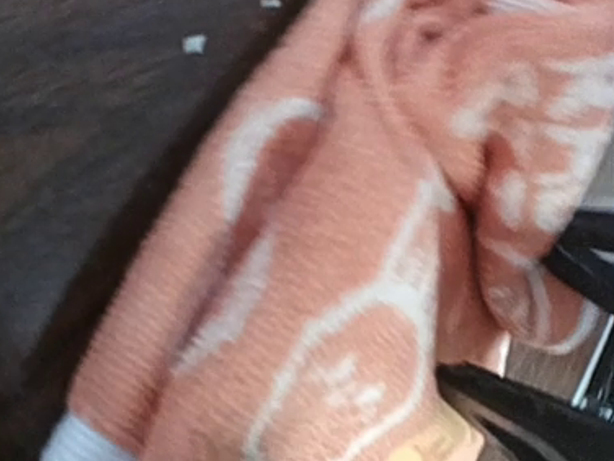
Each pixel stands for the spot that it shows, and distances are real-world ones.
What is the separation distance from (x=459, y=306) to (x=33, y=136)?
4.35 inches

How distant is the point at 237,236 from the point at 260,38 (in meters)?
0.042

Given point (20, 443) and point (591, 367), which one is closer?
point (20, 443)

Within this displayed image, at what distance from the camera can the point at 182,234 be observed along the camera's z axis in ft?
0.280

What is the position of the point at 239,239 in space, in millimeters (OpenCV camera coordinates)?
(-11, 1, 90)

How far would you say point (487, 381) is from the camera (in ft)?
0.406

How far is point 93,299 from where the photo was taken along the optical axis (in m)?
0.085

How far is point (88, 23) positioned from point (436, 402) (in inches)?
4.62

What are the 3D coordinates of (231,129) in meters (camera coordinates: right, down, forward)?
(-0.013, -0.017, 0.094)

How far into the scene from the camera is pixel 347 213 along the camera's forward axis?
9.4cm

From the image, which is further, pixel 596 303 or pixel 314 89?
pixel 596 303

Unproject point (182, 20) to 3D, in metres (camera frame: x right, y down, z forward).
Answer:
(-0.022, -0.037, 0.091)

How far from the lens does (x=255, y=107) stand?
0.314ft

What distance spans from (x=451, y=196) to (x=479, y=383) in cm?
4.5

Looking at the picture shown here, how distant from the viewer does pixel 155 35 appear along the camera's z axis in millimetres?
88

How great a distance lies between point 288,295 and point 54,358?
3.9 cm

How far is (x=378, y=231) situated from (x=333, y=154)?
0.051ft

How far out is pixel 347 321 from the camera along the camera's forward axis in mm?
94

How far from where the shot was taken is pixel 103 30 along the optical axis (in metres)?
0.081

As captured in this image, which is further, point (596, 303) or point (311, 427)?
point (596, 303)

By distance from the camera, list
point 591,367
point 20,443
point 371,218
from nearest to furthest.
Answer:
point 20,443, point 371,218, point 591,367

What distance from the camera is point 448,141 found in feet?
0.370

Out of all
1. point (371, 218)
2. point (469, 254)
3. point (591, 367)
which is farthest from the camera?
point (591, 367)
